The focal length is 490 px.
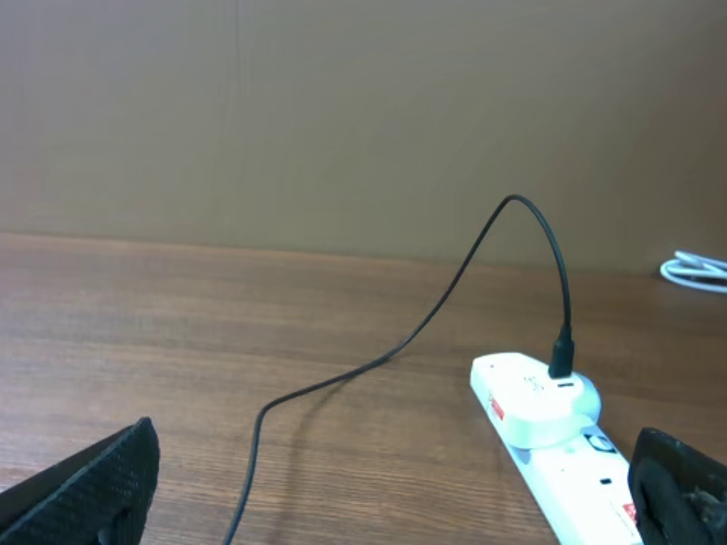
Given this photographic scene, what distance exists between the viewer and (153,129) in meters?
0.60

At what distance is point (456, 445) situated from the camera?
0.34 metres

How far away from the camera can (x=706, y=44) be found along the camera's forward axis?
48.0 cm

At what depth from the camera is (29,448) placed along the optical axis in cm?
33.9

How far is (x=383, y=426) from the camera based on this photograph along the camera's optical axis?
356 millimetres

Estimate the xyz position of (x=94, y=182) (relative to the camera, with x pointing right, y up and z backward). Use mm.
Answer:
(-341, 115, -645)

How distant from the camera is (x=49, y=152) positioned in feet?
2.08

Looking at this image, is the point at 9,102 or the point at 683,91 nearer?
the point at 683,91

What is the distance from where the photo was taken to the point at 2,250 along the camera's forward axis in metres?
0.63

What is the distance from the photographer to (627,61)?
1.632 ft

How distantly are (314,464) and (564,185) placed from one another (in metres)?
0.43

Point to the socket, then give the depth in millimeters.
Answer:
(567, 464), 288 millimeters

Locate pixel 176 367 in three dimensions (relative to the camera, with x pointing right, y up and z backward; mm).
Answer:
(-156, -79, -421)

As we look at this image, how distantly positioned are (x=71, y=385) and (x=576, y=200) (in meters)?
0.54

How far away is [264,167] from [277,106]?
0.245 feet

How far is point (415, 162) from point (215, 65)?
250 mm

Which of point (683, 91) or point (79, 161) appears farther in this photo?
point (79, 161)

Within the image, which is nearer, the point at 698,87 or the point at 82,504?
the point at 82,504

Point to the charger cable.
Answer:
[415,336]
